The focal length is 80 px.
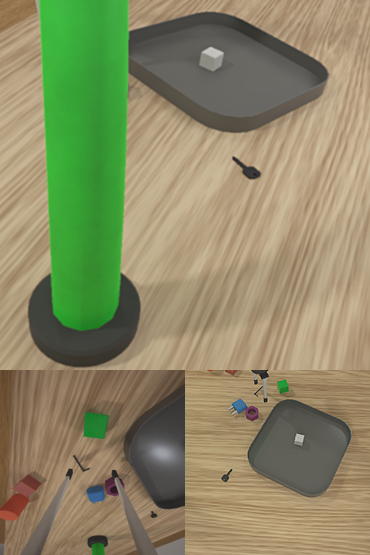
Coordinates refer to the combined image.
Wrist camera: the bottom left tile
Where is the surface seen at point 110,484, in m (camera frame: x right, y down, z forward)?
(0.038, 0.047, 0.176)

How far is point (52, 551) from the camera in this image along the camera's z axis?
1.449 ft

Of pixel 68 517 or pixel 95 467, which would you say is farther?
pixel 68 517

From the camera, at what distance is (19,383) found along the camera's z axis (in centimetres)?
10.6

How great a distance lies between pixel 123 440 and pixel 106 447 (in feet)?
0.105

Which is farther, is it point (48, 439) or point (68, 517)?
point (68, 517)

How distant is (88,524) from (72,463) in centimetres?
26.5

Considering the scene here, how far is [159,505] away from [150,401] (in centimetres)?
24.5

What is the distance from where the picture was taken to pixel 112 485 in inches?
6.86

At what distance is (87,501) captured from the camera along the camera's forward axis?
23.4cm

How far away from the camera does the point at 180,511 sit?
275 millimetres

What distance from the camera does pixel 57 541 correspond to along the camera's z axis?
374 millimetres

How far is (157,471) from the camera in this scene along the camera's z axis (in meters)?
0.182

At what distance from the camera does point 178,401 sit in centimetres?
11.8

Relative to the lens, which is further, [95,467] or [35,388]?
[95,467]

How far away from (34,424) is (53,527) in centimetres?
35.3

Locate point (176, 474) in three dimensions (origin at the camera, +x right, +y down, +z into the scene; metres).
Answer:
(0.192, 0.028, 0.188)
